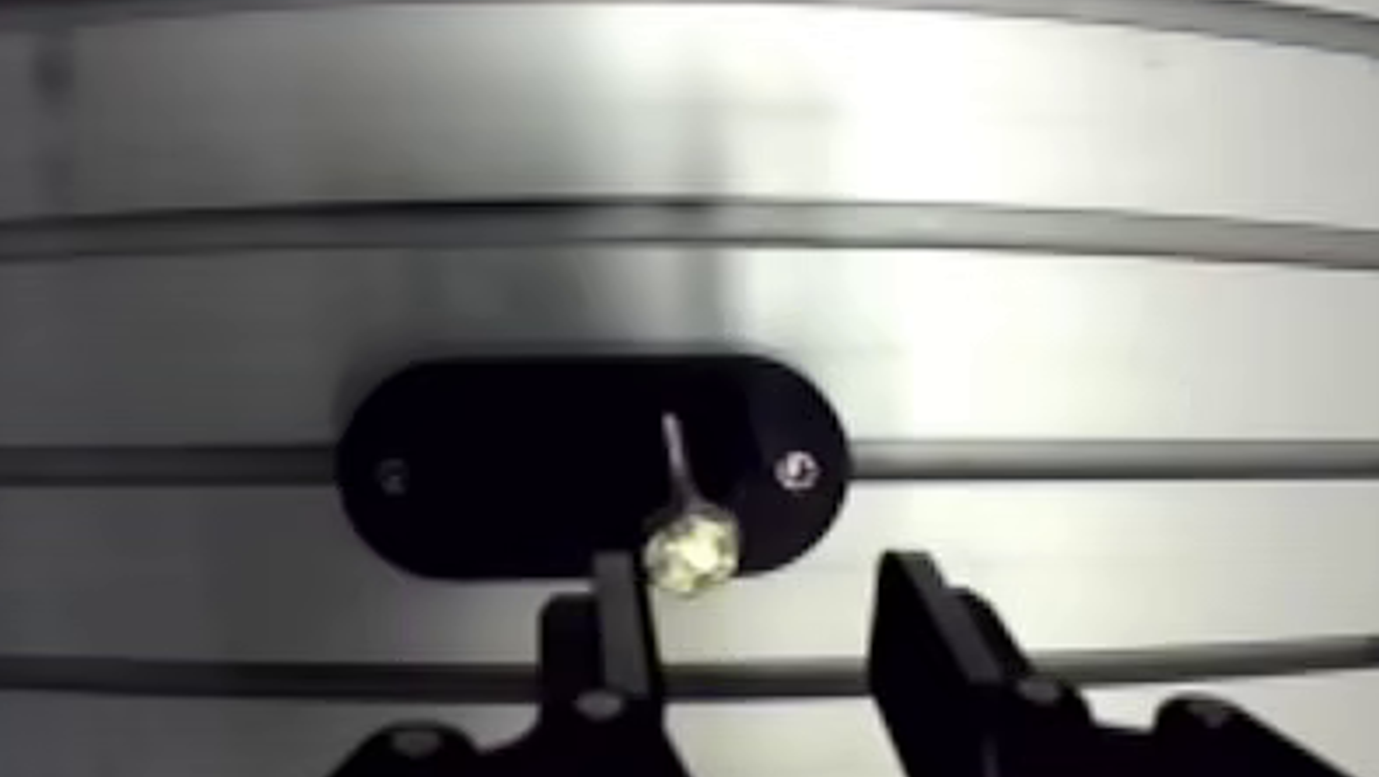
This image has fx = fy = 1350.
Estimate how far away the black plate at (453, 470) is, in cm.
27.4
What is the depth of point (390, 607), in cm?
29.0
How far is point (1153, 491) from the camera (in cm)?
28.0
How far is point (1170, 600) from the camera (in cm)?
28.6
